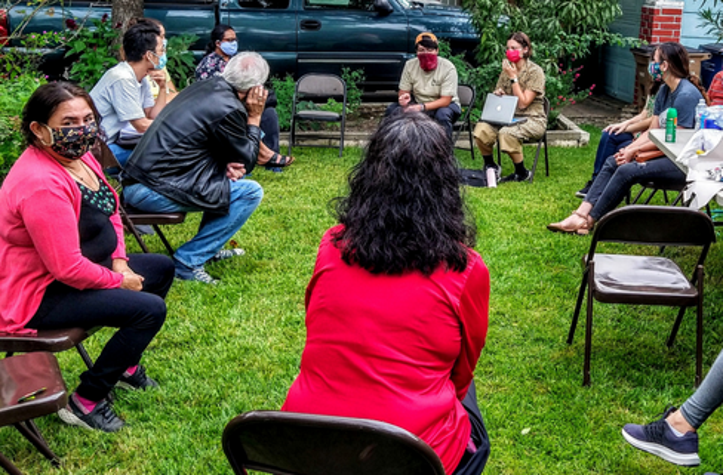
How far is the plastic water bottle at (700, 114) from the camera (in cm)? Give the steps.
Edge pixels: (702, 99), (696, 129)
Physical size ≈ 19.4 cm
Size in the image = sqrt((702 - 696)^2 + (129 - 99)^2) = 31 px
Focal length ≈ 780 px
Depth = focal length * physical size / size in the image = 780 * 19.4 / 31 = 488.1 cm
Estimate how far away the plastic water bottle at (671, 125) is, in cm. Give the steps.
Edge pixels: (672, 107), (669, 142)
Physical size ≈ 21.9 cm
Size in the image = sqrt((672 - 669)^2 + (142 - 107)^2) = 35 px
Depth = focal length * physical size / size in the image = 780 * 21.9 / 35 = 488.1 cm
